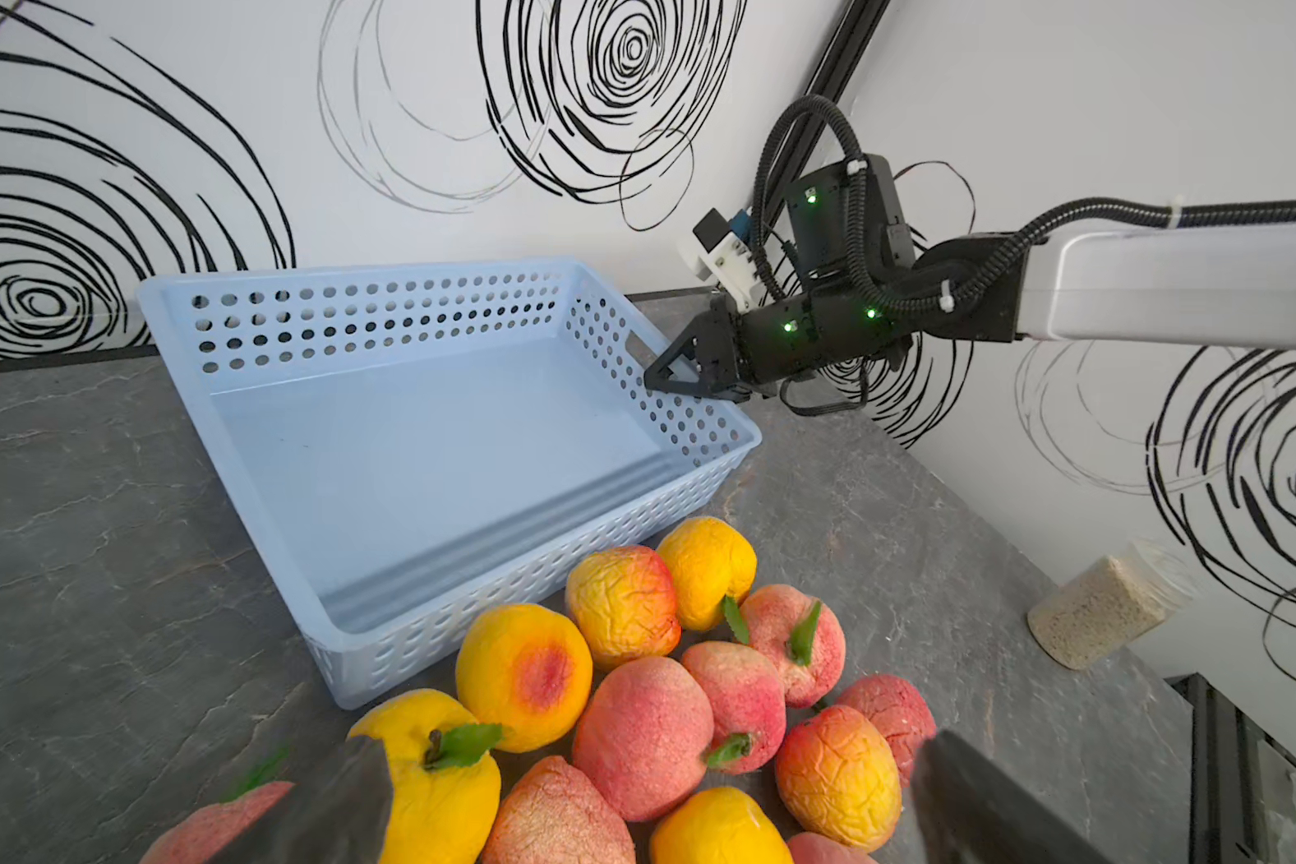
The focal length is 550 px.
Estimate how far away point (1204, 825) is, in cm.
45.8
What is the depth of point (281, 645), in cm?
29.3
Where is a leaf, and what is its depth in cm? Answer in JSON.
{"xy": [458, 749], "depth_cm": 23.0}
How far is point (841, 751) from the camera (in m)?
0.309
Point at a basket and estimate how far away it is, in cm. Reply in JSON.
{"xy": [436, 433], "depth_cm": 42.6}
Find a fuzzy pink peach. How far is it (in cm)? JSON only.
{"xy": [645, 728], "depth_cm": 27.3}
